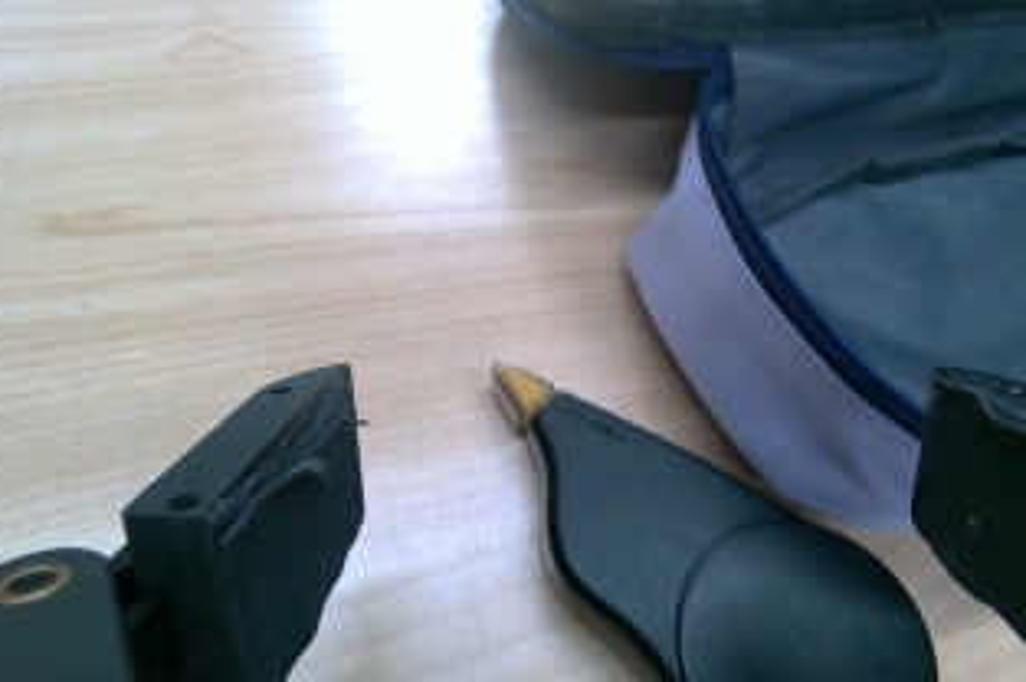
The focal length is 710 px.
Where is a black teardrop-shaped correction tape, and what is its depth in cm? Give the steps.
Position in the image: (768, 618)
Edge pixels: (649, 666), (748, 485)
Apparent span = √((748 − 649)² + (666 − 485)²) = 206 px
Physical span ≈ 3.9 cm
Distance = focal length × physical span / apparent span = 710 × 3.9 / 206 = 13.4 cm
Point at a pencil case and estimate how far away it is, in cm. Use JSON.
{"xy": [965, 195], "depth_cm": 20.3}
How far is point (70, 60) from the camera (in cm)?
18.2
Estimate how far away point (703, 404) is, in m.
0.164
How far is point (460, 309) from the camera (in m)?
0.165
